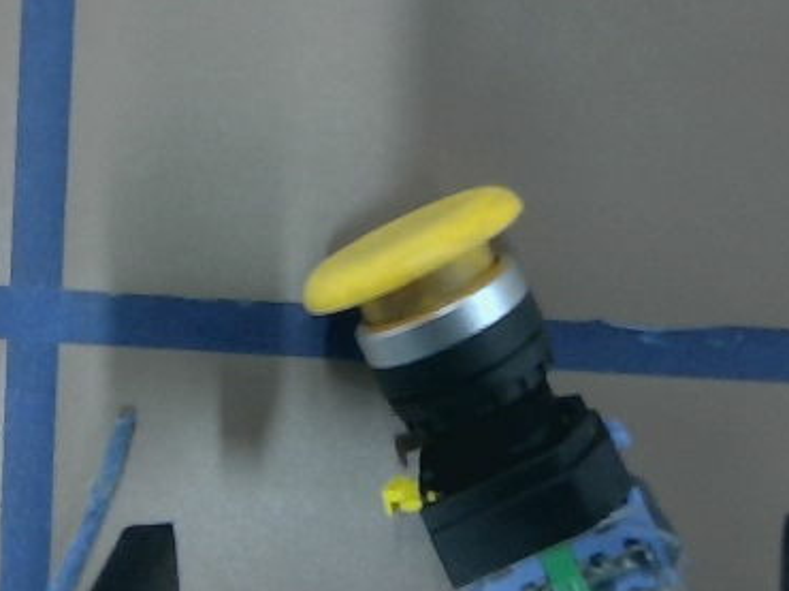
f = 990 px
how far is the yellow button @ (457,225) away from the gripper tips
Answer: 5.2 centimetres
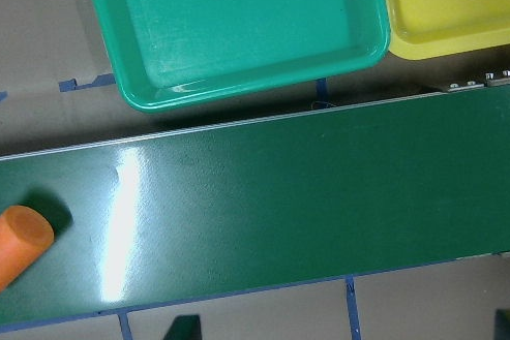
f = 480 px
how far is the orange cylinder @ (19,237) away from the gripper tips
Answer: 34.1 centimetres
